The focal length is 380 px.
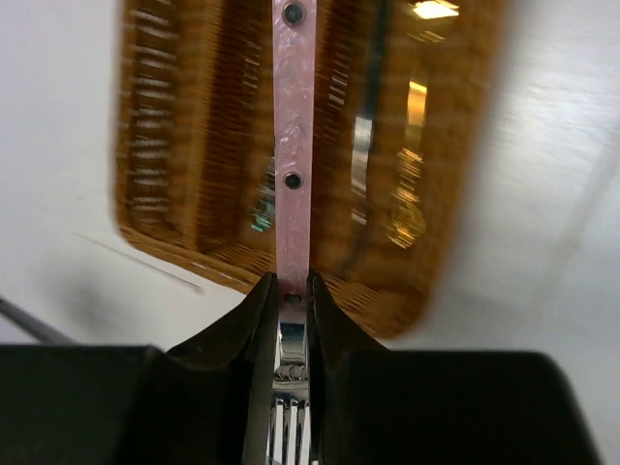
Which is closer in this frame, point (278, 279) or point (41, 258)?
point (278, 279)

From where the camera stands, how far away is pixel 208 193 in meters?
0.30

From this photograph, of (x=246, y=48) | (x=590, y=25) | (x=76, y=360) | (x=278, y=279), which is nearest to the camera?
(x=76, y=360)

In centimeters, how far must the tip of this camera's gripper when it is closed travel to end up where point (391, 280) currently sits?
14.7

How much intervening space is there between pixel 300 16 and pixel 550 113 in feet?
0.66

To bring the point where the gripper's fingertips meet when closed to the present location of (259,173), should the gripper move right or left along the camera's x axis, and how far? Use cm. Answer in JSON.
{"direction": "left", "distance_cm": 3.8}

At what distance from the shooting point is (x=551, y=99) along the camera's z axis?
0.23m

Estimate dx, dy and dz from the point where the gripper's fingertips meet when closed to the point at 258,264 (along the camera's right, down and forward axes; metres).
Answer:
(-0.035, 0.004, 0.151)

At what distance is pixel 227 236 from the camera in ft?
1.09

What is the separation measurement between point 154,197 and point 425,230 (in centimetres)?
25.8

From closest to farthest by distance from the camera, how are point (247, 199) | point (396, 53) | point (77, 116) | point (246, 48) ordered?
point (396, 53), point (246, 48), point (247, 199), point (77, 116)

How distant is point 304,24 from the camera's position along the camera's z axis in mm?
94

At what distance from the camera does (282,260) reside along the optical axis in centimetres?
12.6

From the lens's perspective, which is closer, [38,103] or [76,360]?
[76,360]

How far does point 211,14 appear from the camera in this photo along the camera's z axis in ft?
0.87

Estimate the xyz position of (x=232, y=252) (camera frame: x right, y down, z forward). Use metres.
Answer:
(-0.065, 0.012, 0.318)

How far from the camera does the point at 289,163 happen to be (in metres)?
0.11

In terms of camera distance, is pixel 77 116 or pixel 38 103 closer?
pixel 77 116

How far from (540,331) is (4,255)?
2.427 feet

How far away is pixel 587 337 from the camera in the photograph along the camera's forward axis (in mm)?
234

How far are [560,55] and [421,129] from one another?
0.284 feet

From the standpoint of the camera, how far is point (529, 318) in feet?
0.81

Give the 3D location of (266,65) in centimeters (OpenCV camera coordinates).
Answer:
(-3.5, -14.1, 30.7)

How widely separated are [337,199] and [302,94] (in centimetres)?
19.1

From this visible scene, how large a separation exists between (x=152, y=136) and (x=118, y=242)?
16.3 cm

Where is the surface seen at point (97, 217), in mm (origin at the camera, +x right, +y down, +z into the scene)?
(-263, -26, 465)

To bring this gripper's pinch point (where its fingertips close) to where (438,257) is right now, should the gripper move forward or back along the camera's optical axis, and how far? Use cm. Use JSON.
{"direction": "forward", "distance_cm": 8.1}
